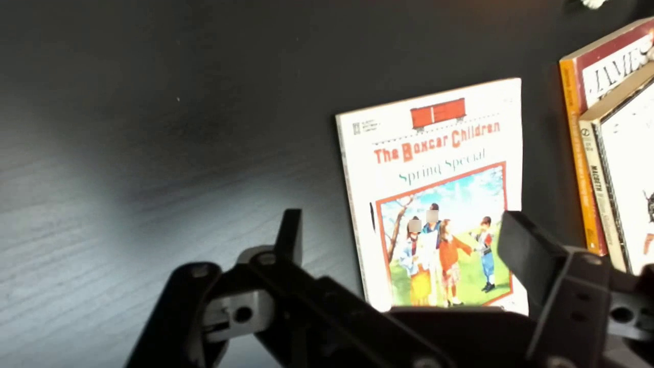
What is the Euclidean distance between the book at (435, 197) and pixel (153, 77)? Tell me briefly. 180 mm or so.
How much distance separates the camera from the book at (435, 197)? Tell me briefly. I'd say 251 mm.
Based on this photo, what's the distance between pixel (348, 177) and pixel (410, 288)? Tell me briefly. Approximately 88 mm.
Camera distance of pixel (153, 77)? Tell me briefly. It's about 178 mm away.
Tell me the distance from the viewpoint to pixel (130, 159). Tell me briefly. The depth is 179 mm.
So how far away from us is pixel (606, 321) in this picture? Tell me briefly. It's 84 mm away.
please estimate depth for pixel (467, 96)
Tell me briefly. Around 251 mm.
